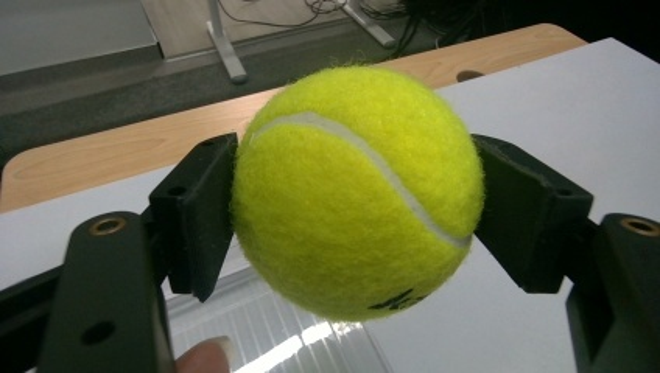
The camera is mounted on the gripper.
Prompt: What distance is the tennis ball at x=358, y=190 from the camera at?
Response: ~75 millimetres.

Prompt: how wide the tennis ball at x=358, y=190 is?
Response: ~68 millimetres.

